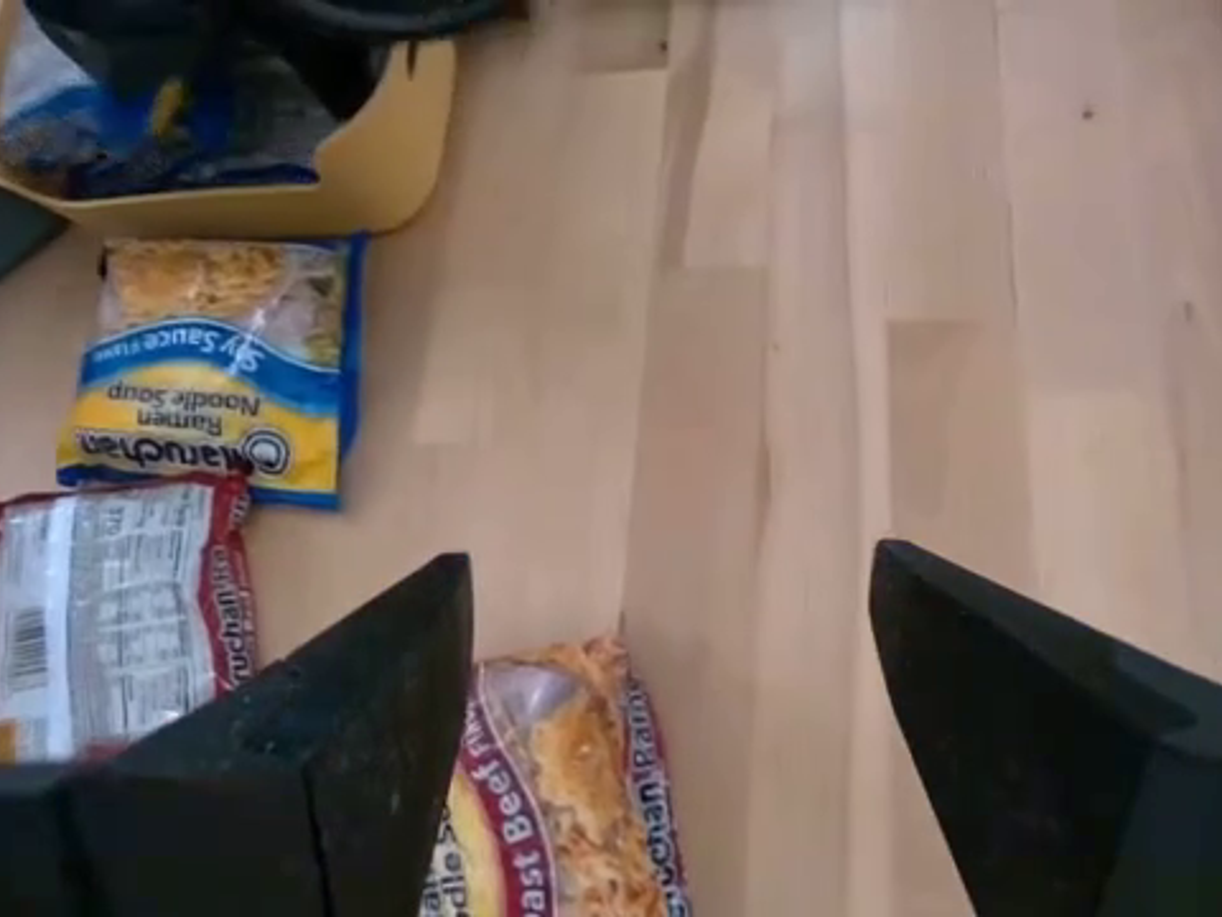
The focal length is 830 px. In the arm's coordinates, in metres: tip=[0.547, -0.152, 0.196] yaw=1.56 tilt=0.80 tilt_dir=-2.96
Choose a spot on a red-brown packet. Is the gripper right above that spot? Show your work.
Red-brown packet: pixel (548, 765)
Going straight down, the gripper lands at: (726, 743)
Gap right in the picture ≈ -0.055 m
Gap up in the picture ≈ -0.009 m
Picture right, in the arm's axes = (cos(yaw), sin(yaw)) = (cos(1.56), sin(1.56)) = (0.011, 1.000)
Picture up, in the arm's axes = (-sin(yaw), cos(yaw)) = (-1.000, 0.011)
Move = gap right × picture right + gap up × picture up = -0.055 × (0.011, 1.000) + (-0.009) × (-1.000, 0.011) = (0.008, -0.055) m
Target = tip + move = (0.547, -0.152) + (0.008, -0.055) = (0.555, -0.207) m
Distance to move = √(0.008² + (-0.055)²) = 0.056 m
Lined up (within 0.02 m)? 0.056 ≥ 0.02, so no
